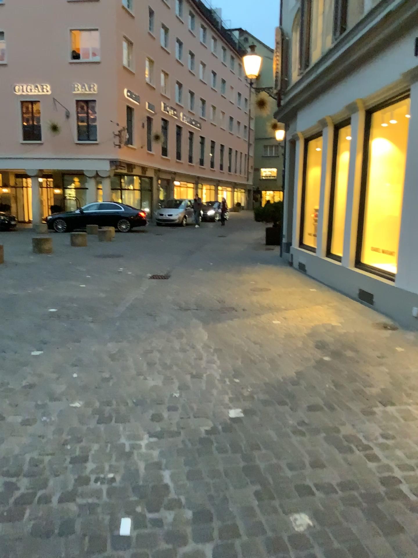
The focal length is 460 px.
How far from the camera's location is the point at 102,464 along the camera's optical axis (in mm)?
2332

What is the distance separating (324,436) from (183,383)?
115 centimetres

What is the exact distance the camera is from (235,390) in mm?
3254

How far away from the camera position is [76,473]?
88.9 inches

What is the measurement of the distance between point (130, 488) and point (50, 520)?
0.38m

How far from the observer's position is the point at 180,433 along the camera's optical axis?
104 inches

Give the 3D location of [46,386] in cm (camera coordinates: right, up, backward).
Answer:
(-118, -82, -334)

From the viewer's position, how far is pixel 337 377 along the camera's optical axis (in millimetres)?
3477

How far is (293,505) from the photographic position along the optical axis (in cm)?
201

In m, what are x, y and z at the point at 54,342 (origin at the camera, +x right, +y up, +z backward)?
(-1.44, -0.65, -4.32)

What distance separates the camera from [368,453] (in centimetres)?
243

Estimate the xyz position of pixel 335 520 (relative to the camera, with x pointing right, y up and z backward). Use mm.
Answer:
(528, -1029, -1910)

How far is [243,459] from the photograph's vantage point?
2371 mm

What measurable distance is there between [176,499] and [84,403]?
121 centimetres

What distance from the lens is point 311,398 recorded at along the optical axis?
3096 mm
